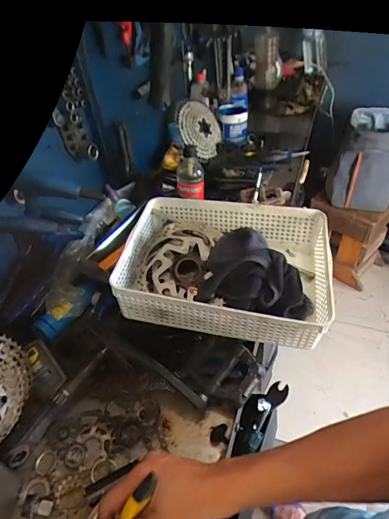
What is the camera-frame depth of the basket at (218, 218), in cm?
61.2
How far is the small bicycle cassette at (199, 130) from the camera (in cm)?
114.3
